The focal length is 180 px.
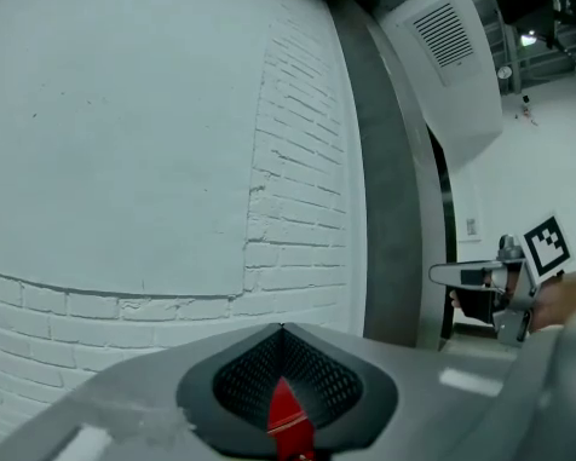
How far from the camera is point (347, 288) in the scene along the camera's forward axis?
2.032 ft

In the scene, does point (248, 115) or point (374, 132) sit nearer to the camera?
point (248, 115)

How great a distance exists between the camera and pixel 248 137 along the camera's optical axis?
442 mm

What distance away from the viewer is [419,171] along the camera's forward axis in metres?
0.54

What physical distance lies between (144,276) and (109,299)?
0.09 m

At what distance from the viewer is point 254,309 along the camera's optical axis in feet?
1.40

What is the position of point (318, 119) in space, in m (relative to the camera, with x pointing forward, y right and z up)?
(0.607, 0.118, 0.408)

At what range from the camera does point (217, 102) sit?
0.40 meters

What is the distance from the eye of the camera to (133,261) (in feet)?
0.93

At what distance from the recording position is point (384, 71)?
1.908 ft

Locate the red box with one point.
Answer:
(288,424)

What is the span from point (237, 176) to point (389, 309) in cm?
61.0

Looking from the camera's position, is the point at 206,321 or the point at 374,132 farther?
the point at 374,132

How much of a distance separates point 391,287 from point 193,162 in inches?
26.32

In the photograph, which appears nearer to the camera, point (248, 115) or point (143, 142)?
point (143, 142)

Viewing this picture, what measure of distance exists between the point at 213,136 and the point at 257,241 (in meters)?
0.28

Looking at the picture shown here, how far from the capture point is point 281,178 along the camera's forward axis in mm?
495

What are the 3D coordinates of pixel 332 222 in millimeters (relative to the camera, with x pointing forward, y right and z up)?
(595, 146, 28)
